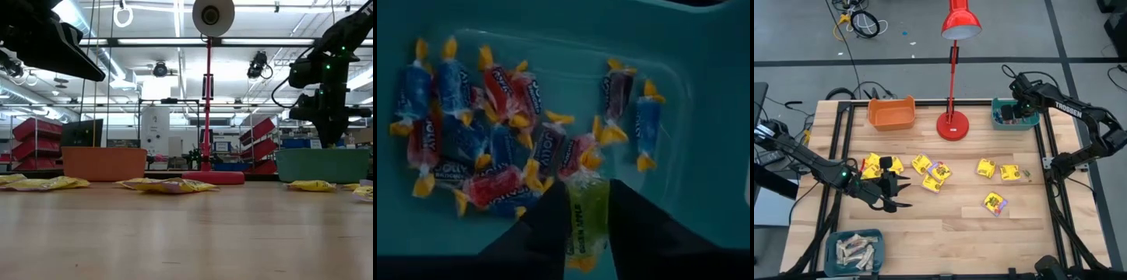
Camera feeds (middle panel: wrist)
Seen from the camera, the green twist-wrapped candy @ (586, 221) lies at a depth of 10 centimeters.
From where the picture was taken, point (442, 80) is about 16 centimeters away.
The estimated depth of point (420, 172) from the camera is 16 centimeters.
